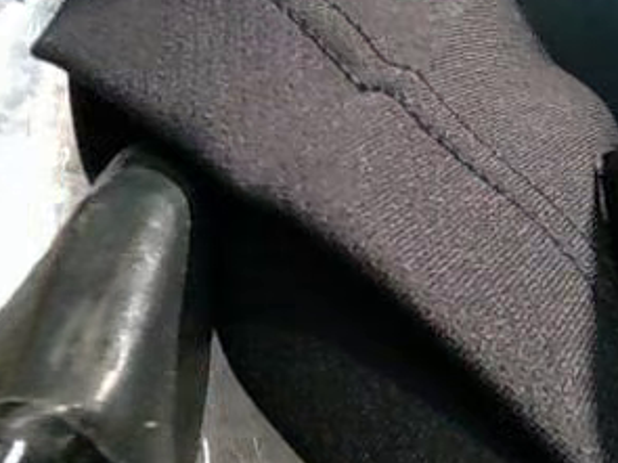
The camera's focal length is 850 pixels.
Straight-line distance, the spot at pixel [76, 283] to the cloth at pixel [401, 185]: 35 mm.
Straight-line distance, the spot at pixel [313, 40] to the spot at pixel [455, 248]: 28 mm.
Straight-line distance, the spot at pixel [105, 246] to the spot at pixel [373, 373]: 29 mm.
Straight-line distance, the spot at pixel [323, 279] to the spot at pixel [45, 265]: 28 mm.
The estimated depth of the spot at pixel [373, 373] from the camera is 82 mm.
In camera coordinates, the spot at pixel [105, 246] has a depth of 69 mm.
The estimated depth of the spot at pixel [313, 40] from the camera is 93 mm.
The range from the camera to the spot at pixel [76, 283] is 65 mm.
